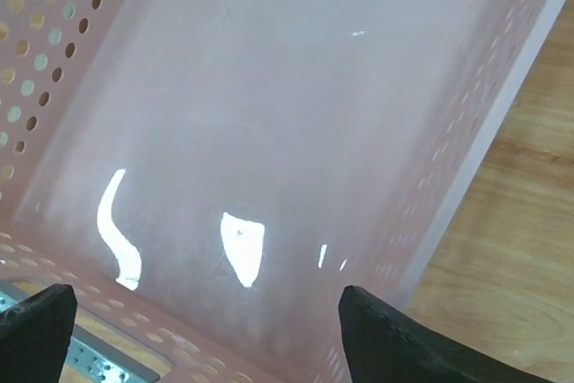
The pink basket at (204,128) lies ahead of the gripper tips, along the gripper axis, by 14 centimetres.
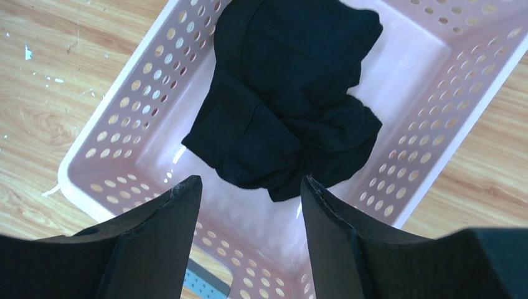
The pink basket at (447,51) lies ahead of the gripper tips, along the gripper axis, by 15 centimetres.
